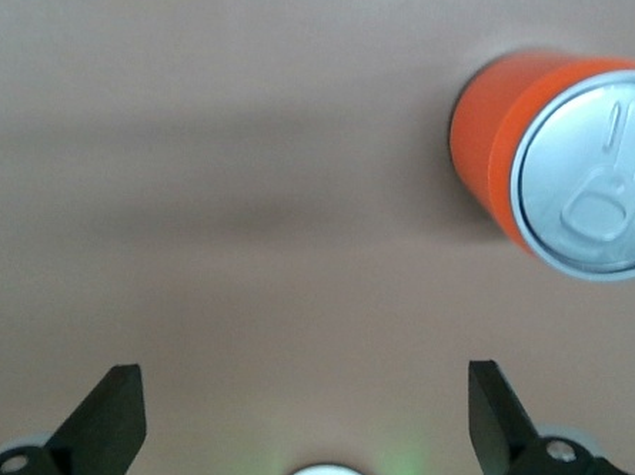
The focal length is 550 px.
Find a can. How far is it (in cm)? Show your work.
Pixel: (591, 156)
Edge pixels: (537, 254), (634, 60)
Size in the image = √((634 - 537)² + (254 - 60)²) = 217 px
Actual size ≈ 16.5 cm
Distance = focal length × actual size / size in the image = 550 × 16.5 / 217 = 41.8 cm
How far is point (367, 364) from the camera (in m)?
0.69
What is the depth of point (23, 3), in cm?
58.6
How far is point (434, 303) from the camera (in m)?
0.67
